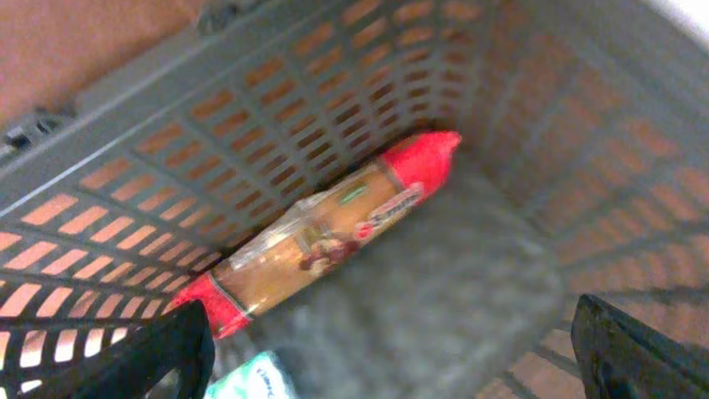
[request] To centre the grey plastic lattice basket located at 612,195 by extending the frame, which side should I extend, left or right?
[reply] right
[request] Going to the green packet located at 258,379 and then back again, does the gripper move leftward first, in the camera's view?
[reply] yes
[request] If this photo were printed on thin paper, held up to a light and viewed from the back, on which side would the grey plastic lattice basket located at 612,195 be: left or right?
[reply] left
